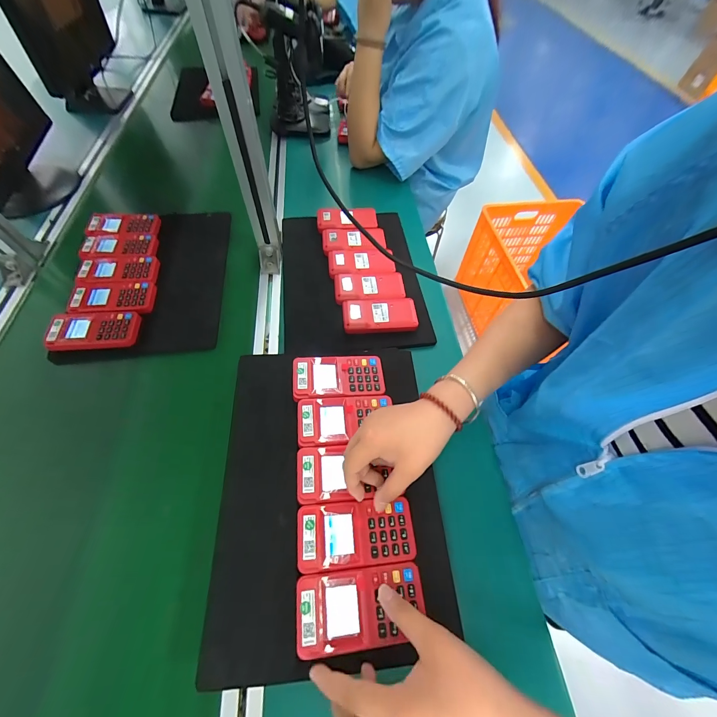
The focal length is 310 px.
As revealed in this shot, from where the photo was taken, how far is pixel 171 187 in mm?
1030

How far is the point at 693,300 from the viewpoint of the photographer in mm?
180

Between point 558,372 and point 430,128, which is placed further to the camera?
point 430,128

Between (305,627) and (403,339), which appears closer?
(305,627)

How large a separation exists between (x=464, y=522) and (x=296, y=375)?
0.303 meters

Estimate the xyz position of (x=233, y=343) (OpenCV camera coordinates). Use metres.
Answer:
(-0.208, -0.024, 0.522)

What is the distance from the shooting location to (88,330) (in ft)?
1.581

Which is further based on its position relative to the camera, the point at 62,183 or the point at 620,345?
the point at 62,183

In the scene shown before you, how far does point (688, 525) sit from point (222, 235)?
70.7cm

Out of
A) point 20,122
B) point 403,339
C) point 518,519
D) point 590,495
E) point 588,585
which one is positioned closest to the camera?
point 590,495

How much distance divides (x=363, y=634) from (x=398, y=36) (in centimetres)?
92.5

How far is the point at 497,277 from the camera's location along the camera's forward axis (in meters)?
1.201

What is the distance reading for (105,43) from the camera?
982 millimetres

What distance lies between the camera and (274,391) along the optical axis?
42.2cm

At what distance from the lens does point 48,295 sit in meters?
0.592

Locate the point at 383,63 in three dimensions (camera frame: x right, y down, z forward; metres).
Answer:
(0.052, -0.614, 0.654)

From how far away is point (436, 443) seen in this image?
0.313 metres

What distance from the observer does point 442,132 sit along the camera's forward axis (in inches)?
26.18

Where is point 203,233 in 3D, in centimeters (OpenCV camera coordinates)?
(-29.6, -23.8, 59.8)

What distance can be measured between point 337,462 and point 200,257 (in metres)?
0.448

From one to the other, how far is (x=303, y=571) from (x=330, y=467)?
101 millimetres

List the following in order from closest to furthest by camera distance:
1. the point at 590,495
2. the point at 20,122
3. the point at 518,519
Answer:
1. the point at 590,495
2. the point at 518,519
3. the point at 20,122

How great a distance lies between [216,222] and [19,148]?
1.426ft
